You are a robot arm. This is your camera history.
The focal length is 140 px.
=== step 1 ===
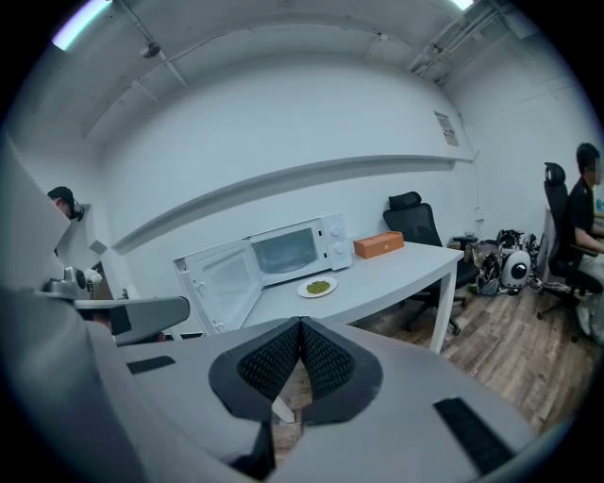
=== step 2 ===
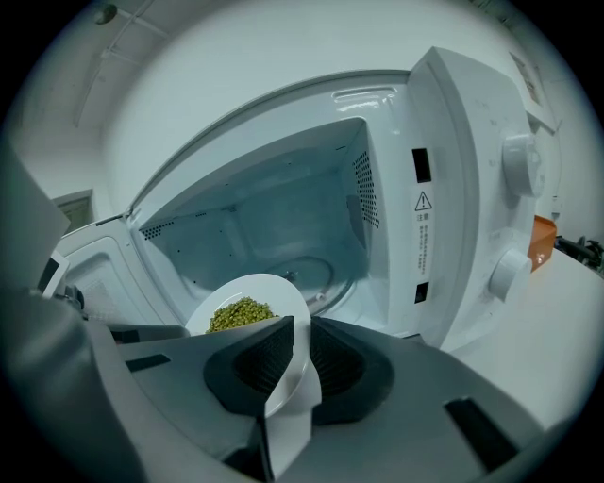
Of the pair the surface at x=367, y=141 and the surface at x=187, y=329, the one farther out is the surface at x=187, y=329.
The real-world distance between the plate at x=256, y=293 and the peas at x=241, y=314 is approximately 1.1 in.
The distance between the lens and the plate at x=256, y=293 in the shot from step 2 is 5.8 in.
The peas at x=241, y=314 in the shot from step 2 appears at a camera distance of 5.3 in.
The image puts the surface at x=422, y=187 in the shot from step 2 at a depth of 2.9 in.
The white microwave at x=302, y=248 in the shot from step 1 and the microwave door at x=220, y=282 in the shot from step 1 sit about 23.0 in from each other.
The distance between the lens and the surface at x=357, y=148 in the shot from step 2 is 4.1 in.
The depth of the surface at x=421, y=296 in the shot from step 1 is 39.8 in.
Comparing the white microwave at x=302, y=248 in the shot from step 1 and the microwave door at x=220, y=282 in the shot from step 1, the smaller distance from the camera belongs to the microwave door.
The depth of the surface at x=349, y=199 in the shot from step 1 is 51.8 in.
